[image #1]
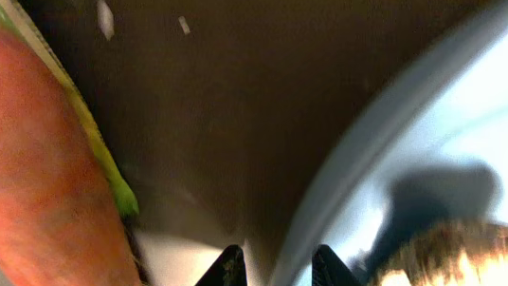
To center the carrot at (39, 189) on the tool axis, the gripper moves 51 millimeters left and 36 millimeters up.
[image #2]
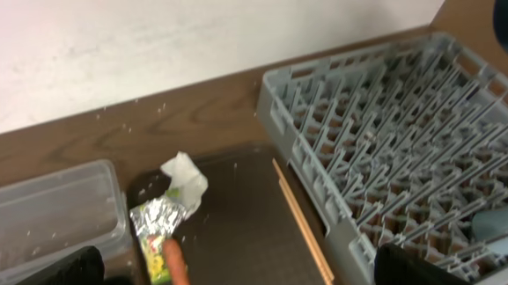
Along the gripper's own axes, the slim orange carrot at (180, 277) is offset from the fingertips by 88 millimeters left, 276 millimeters down and 234 millimeters forward.
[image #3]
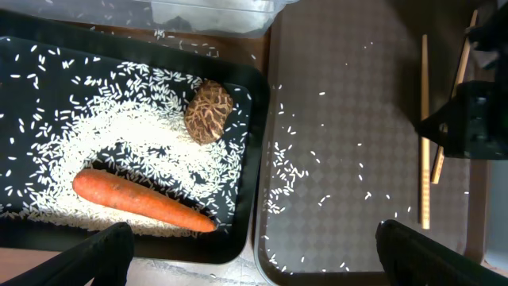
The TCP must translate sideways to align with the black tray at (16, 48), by 226 millimeters left.
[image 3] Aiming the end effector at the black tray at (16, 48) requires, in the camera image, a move up.
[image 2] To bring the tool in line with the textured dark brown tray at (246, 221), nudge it right.
